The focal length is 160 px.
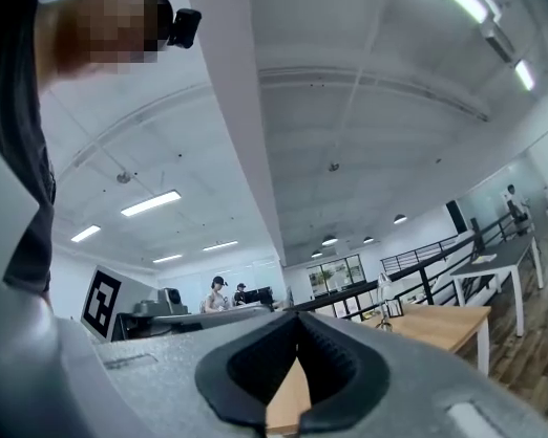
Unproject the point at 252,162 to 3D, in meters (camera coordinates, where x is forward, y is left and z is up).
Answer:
(1.216, 0.173, 0.437)

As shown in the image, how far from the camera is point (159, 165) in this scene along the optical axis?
2641 mm

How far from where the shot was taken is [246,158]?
116.0cm

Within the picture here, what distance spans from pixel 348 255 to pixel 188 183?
734.7cm

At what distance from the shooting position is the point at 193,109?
1.943 metres

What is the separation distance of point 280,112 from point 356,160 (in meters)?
2.314

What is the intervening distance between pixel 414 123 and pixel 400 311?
152.21 inches

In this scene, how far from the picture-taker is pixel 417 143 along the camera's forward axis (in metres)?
2.905

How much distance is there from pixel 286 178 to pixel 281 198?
3.008 feet

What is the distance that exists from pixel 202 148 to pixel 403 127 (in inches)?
160.74

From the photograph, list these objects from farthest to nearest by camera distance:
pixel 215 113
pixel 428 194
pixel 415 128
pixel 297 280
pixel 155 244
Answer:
pixel 297 280
pixel 155 244
pixel 428 194
pixel 415 128
pixel 215 113

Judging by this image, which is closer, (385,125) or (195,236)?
(385,125)

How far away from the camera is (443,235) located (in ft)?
12.562

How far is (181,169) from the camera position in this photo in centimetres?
290.8

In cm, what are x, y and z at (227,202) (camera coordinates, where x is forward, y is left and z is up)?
(437.1, 129.4, 45.4)

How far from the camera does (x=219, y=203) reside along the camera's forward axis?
434.0 cm

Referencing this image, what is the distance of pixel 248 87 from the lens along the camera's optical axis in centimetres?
70.7

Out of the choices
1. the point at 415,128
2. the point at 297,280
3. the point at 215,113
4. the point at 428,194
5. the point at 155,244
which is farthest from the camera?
the point at 297,280

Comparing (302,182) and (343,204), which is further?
(343,204)

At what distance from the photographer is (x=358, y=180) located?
4.335m

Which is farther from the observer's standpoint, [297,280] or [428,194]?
[297,280]

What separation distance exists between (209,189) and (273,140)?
1901 millimetres

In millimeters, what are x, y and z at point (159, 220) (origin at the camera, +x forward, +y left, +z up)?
(4315, 3437, 1)
